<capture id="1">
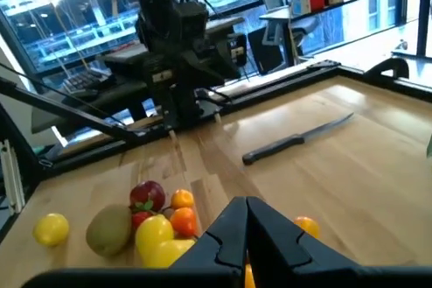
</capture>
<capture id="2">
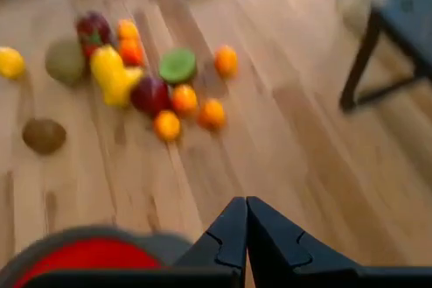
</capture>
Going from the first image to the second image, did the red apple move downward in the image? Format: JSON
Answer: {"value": "no"}
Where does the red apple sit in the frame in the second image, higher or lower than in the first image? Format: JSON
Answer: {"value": "higher"}
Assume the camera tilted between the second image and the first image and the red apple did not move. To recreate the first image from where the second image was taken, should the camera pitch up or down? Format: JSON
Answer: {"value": "up"}
